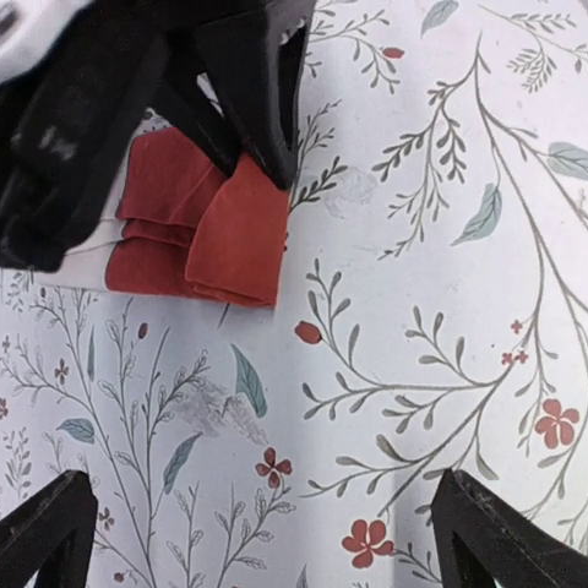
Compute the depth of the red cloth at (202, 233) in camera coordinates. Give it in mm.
152 mm.
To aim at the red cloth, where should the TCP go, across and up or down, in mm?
23 mm left / 40 mm up.
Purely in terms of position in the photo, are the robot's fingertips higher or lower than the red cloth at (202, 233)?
Lower.
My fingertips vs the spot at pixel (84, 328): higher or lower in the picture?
Lower.
